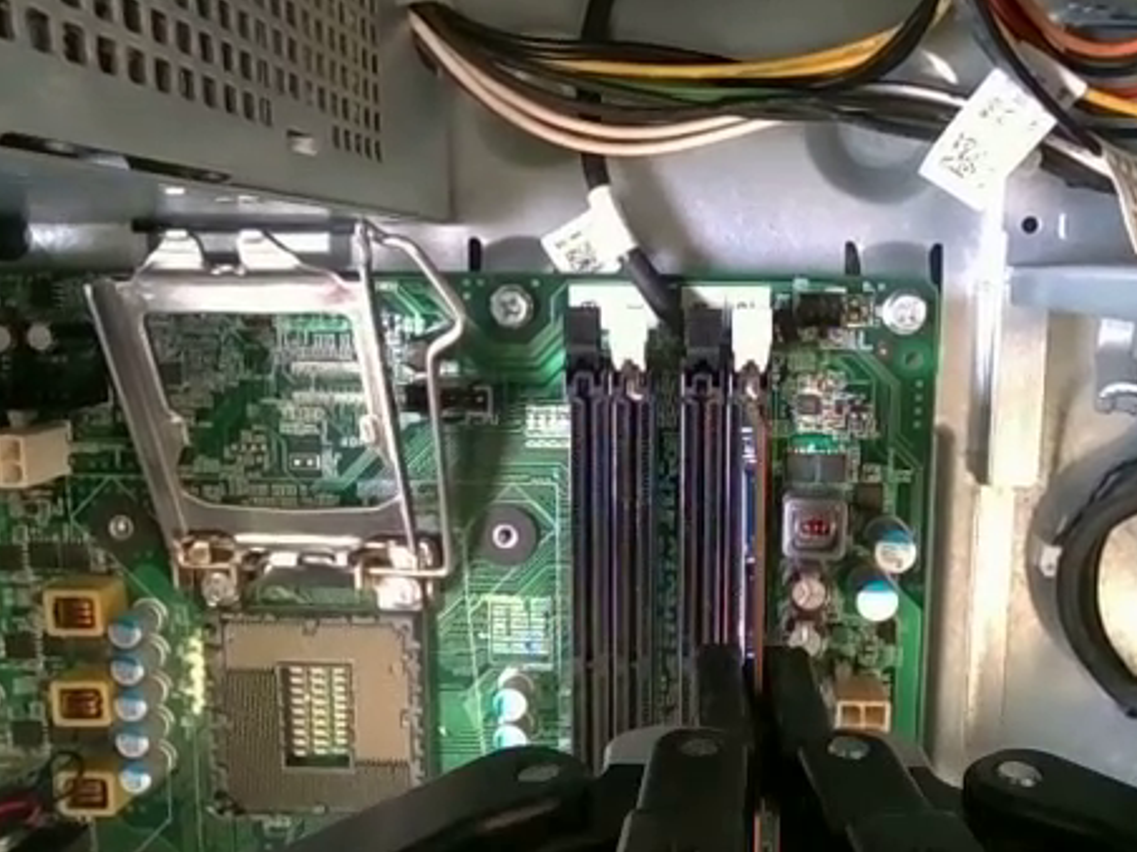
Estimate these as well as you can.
To fit around the empty processor socket, the fingers should spread 0.04 metres.
The camera sees the empty processor socket at a depth of 0.19 metres.
